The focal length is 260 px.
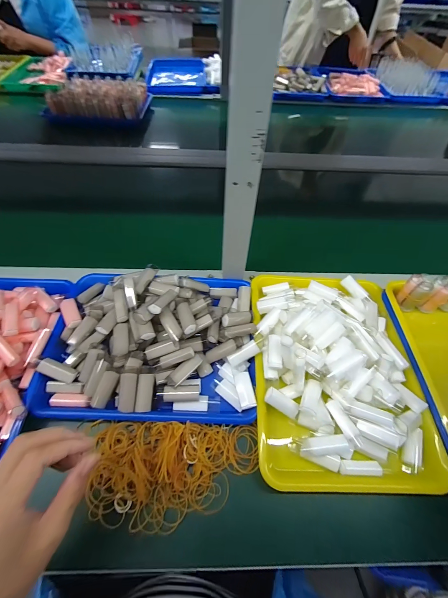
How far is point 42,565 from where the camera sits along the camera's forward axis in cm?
21.3

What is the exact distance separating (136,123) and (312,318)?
875 mm

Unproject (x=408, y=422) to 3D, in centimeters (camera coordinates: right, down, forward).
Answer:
(25.9, 17.4, 37.1)

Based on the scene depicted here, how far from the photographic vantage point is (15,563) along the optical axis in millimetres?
199

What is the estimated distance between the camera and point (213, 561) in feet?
1.16

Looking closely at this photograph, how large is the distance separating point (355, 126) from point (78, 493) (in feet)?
9.70

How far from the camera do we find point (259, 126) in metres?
0.28

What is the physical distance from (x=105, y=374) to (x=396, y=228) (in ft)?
7.44

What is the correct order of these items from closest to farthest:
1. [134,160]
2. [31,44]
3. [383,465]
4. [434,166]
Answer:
[383,465] < [31,44] < [434,166] < [134,160]

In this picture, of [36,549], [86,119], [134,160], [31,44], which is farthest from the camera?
[134,160]

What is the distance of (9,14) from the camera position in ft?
3.35

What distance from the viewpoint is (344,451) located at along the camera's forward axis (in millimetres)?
342

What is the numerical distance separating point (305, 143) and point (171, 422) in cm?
146.2

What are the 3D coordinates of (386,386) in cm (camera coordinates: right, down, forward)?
(22.8, 12.2, 37.0)

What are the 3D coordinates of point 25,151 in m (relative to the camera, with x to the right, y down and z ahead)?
(-1.225, -0.910, 1.629)

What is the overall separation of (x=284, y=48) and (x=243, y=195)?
124.0cm

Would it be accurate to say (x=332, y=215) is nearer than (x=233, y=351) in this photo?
No

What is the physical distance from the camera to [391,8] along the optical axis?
103.3cm

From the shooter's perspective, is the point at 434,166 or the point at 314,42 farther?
the point at 434,166

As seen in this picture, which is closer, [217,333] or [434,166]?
[217,333]

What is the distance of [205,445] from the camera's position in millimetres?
353

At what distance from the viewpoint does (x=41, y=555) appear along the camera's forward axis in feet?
0.69

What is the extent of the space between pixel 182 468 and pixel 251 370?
0.525 ft
